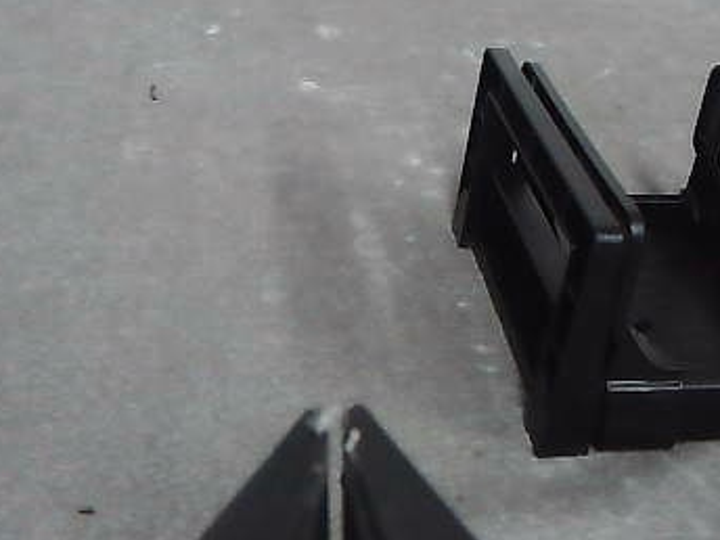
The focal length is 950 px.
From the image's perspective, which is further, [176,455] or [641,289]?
[641,289]

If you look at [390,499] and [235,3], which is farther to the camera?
[235,3]

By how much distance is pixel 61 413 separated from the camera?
11.14 inches

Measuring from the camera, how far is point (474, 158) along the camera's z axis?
0.35 metres

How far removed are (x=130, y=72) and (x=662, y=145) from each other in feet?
0.86

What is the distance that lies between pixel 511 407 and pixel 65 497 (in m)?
0.14

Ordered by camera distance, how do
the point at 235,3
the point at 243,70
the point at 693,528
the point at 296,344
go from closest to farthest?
the point at 693,528, the point at 296,344, the point at 243,70, the point at 235,3

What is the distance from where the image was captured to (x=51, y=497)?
0.26 m

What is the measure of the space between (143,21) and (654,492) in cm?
38.1

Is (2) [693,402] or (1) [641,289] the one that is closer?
(2) [693,402]

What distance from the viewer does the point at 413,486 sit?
101 millimetres

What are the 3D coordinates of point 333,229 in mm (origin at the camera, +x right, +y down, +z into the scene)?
(-10, -16, 374)

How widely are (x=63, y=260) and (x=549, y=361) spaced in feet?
0.58

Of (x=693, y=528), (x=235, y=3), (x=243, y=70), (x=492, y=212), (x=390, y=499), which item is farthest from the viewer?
(x=235, y=3)

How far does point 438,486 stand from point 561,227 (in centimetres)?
8.1

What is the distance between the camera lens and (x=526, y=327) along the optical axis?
309 mm

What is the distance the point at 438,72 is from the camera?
0.50m

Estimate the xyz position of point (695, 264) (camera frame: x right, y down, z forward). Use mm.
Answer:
(125, -2, 358)

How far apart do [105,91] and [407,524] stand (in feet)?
1.31

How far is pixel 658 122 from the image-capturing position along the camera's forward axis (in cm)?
47.6

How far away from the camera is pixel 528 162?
11.29 inches

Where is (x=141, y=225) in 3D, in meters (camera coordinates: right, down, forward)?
(-0.085, -0.017, 0.365)

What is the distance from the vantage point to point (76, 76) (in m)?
0.47
